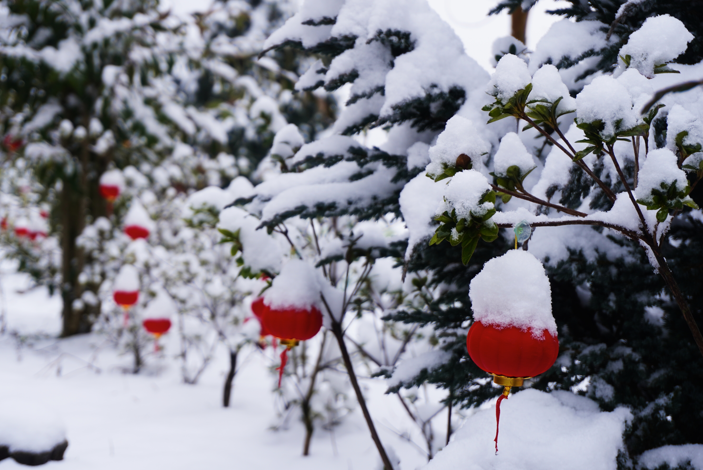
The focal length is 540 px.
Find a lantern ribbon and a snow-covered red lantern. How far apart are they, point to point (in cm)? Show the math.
Lantern ribbon: at (498, 411), depth ~ 45.0 cm
Snow-covered red lantern: at (512, 321), depth ~ 43.8 cm
Gap across the image ~ 7.8 cm
Depth gap = 45.0 - 43.8 = 1.2 cm
Distance = sqrt(gap across the image**2 + depth gap**2) = sqrt(7.8**2 + 1.2**2) = 7.9 cm
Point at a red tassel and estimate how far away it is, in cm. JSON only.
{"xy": [498, 418], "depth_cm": 48.2}
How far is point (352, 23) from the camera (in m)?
0.703
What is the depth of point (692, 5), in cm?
68.0
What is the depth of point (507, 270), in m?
0.441
